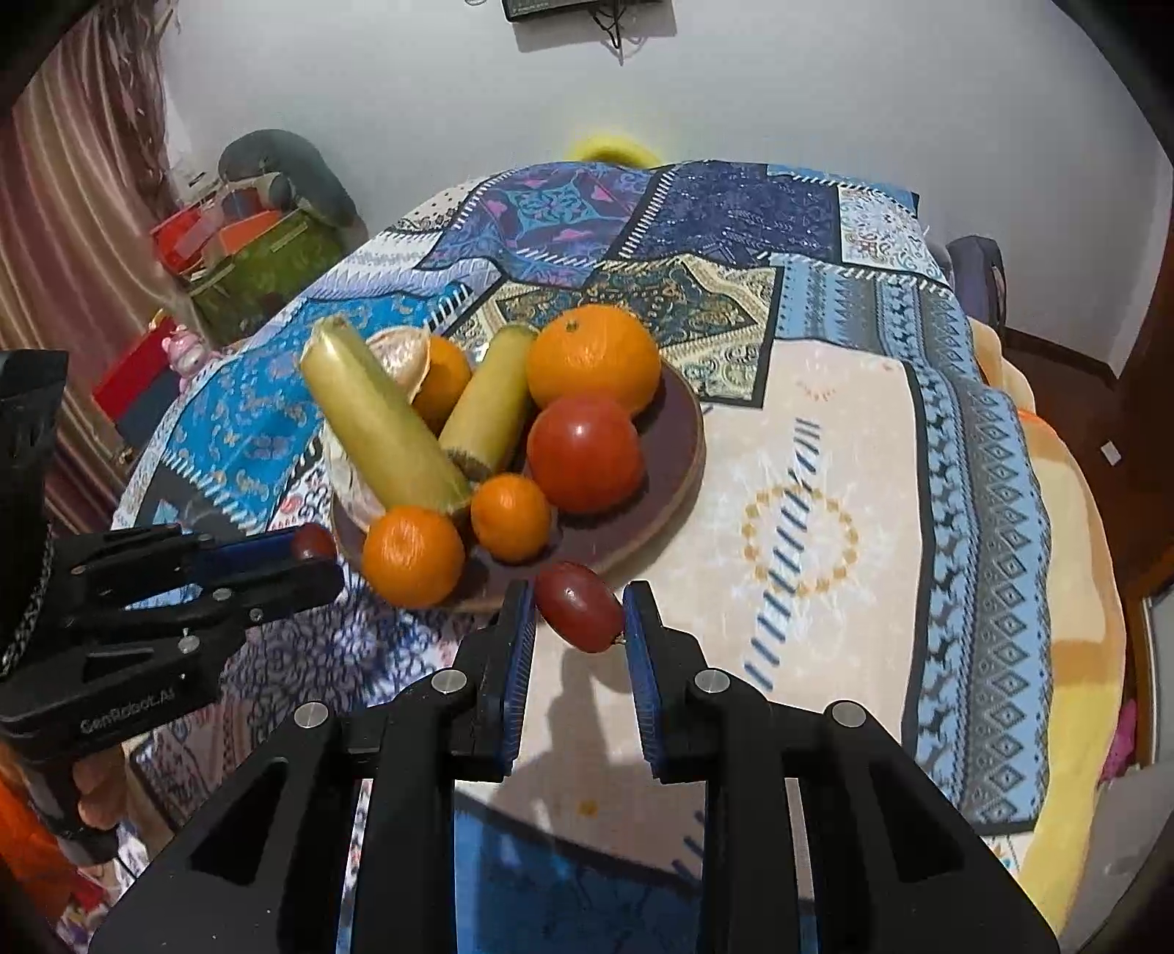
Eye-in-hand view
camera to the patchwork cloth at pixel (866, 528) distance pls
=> 17.1cm, roughly.
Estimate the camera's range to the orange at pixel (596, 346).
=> Its depth is about 20.0cm.
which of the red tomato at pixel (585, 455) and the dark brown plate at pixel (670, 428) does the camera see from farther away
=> The dark brown plate, I'd say.
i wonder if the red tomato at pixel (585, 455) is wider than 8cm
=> No
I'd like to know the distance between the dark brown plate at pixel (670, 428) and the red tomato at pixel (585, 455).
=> Roughly 6.0cm in a straight line.
